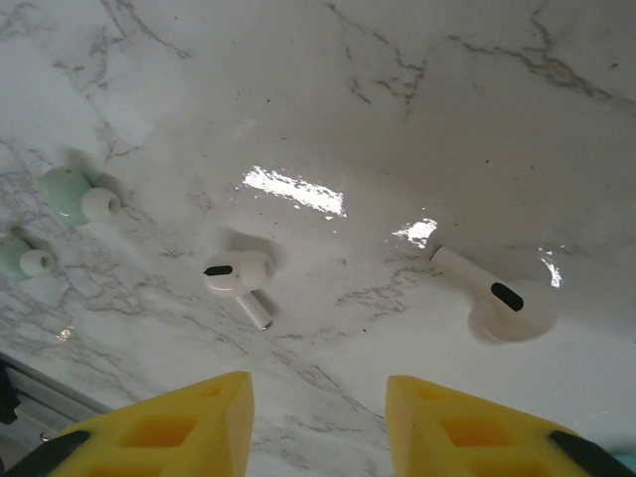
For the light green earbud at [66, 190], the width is 15 mm.
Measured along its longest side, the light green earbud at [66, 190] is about 24 mm.
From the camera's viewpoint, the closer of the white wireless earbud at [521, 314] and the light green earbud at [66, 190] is the white wireless earbud.
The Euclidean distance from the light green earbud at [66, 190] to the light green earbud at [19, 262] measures 64 mm.
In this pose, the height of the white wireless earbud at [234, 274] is 15 mm.
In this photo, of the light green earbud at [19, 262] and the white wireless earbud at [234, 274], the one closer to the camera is the white wireless earbud.
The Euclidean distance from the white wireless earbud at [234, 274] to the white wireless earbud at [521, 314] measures 81 mm.
